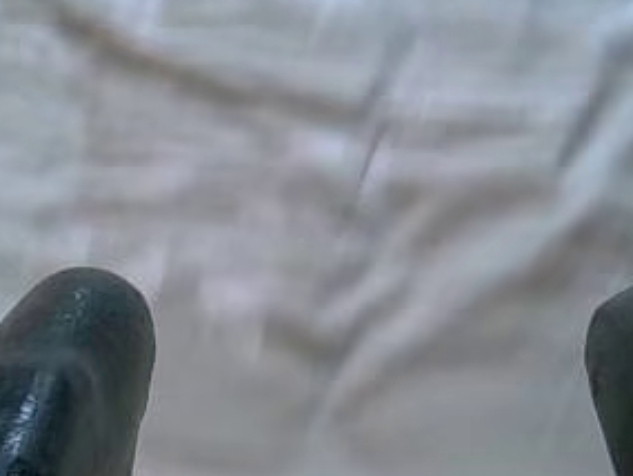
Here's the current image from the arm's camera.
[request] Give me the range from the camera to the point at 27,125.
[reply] 0.421 m.
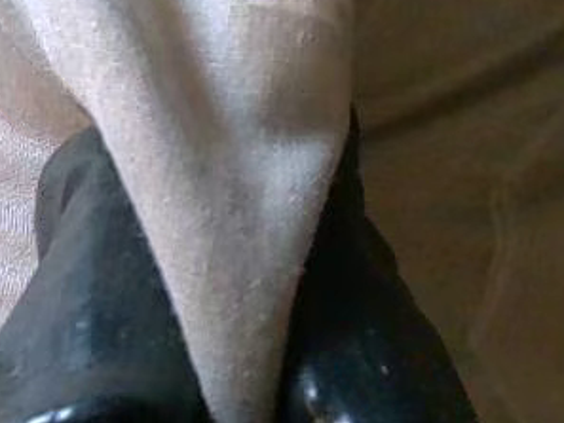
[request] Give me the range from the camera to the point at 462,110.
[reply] 0.105 m.
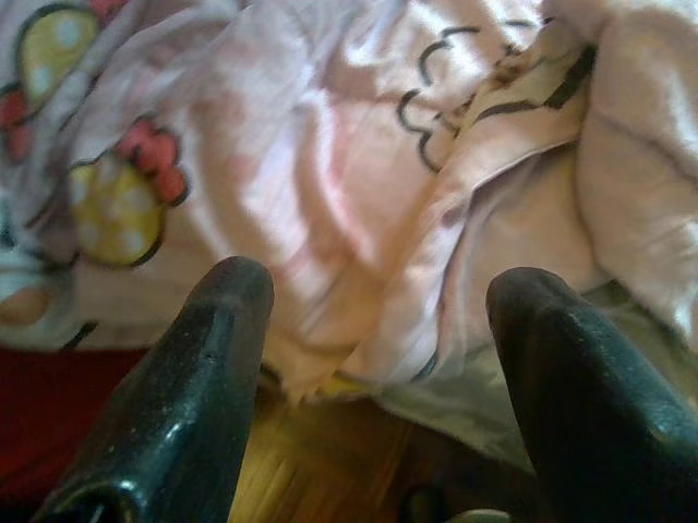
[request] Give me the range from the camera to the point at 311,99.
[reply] 0.261 m.
